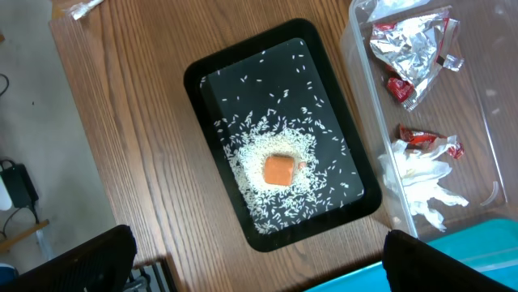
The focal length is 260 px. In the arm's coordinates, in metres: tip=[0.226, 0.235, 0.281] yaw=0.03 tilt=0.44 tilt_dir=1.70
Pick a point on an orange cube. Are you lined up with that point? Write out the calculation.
Orange cube: pixel (278, 169)
Spot straight below the gripper: (267, 168)
Offset right in the image: about 0.015 m
Offset up in the image: about -0.001 m
Image right, in the arm's axes = (cos(yaw), sin(yaw)) = (cos(0.03), sin(0.03)) = (1.000, 0.030)
Image up, in the arm's axes = (-sin(yaw), cos(yaw)) = (-0.030, 1.000)
Move = offset right * image right + offset up * image up = 0.015 * (1.000, 0.030) + (-0.001) * (-0.030, 1.000) = (0.015, -0.001) m
New position = tip + move = (0.226, 0.235) + (0.015, -0.001) = (0.241, 0.234) m
Distance to move = sqrt(0.015^2 + (-0.001)^2) = 0.015 m
Lined up (within 0.02 m)? 0.015 < 0.02, so yes
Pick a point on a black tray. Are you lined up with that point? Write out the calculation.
Black tray: pixel (242, 89)
Spot straight below the gripper: (267, 168)
Offset right in the image: about -0.038 m
Offset up in the image: about 0.111 m
Image right, in the arm's axes = (cos(yaw), sin(yaw)) = (cos(0.03), sin(0.03)) = (1.000, 0.030)
Image up, in the arm's axes = (-sin(yaw), cos(yaw)) = (-0.030, 1.000)
Move = offset right * image right + offset up * image up = -0.038 * (1.000, 0.030) + 0.111 * (-0.030, 1.000) = (-0.041, 0.110) m
New position = tip + move = (0.226, 0.235) + (-0.041, 0.110) = (0.185, 0.345) m
Distance to move = sqrt((-0.041)^2 + 0.110^2) = 0.117 m
Lined up (within 0.02 m)? 0.117 >= 0.02, so no
